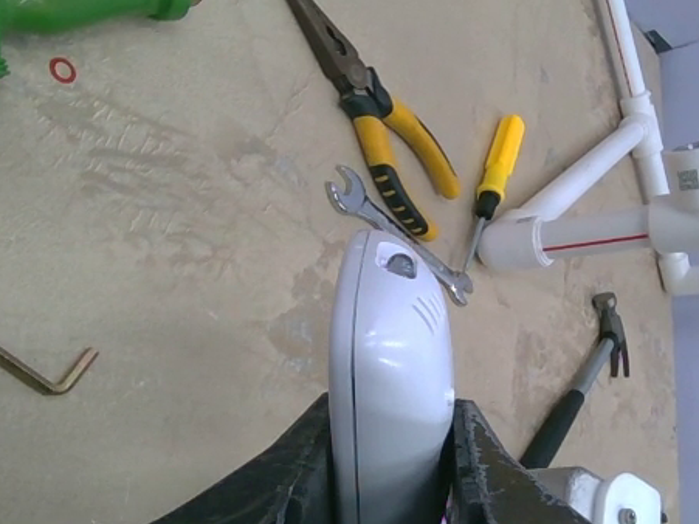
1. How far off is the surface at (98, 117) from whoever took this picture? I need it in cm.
26.8 centimetres
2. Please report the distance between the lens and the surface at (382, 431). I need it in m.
0.113 metres
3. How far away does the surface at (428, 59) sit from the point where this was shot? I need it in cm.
43.9 centimetres
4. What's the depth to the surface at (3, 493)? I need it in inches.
8.9 inches
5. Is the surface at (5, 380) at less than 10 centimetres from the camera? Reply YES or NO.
NO
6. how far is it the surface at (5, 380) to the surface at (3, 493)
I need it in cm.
3.6 centimetres
